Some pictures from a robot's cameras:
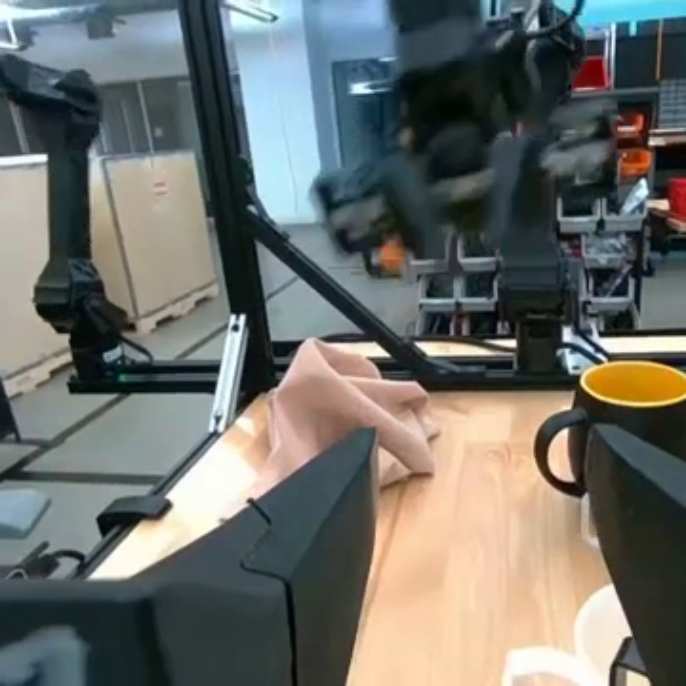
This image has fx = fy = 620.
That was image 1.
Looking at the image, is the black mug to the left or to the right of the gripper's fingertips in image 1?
right

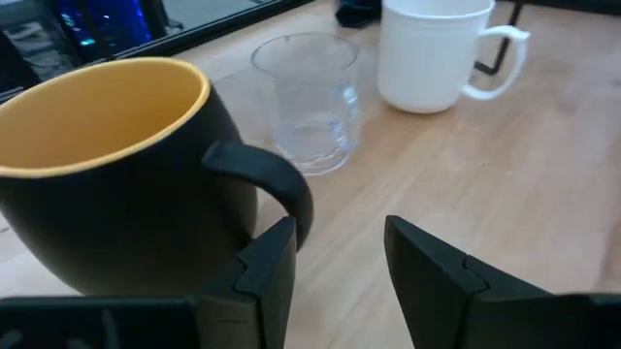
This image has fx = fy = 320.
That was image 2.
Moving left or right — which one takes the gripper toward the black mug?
left

